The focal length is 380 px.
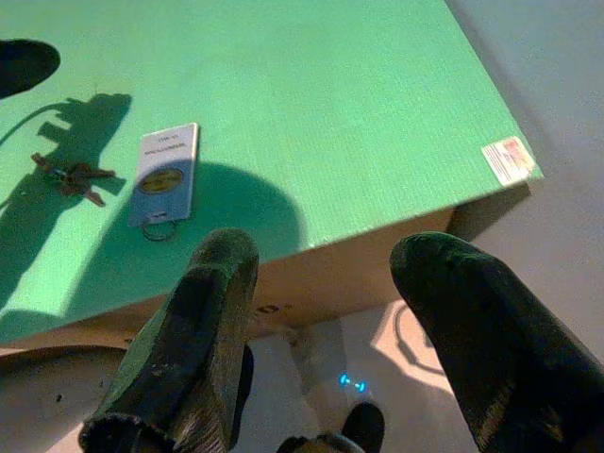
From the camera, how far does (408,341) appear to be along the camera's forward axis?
0.66 m

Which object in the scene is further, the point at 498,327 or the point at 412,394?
the point at 412,394

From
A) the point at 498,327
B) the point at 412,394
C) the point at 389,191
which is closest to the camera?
the point at 498,327

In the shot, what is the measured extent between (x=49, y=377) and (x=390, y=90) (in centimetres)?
34.5

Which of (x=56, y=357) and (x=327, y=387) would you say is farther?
(x=327, y=387)

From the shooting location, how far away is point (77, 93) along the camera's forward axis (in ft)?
1.10

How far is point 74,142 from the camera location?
0.31 metres

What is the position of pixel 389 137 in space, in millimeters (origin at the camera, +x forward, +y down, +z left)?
(245, -56, -56)

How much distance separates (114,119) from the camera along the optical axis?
1.019 feet

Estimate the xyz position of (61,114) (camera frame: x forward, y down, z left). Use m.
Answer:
(0.328, -0.095, 0.212)

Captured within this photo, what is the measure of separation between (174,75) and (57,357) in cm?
26.0

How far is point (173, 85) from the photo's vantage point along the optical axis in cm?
31.1

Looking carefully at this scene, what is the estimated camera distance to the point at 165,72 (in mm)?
320

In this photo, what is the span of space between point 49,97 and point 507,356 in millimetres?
409

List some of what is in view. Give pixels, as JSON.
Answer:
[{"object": "metal ring", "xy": [157, 228]}]

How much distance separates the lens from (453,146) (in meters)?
0.23

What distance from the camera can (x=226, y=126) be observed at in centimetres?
28.0

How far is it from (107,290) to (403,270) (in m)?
0.23
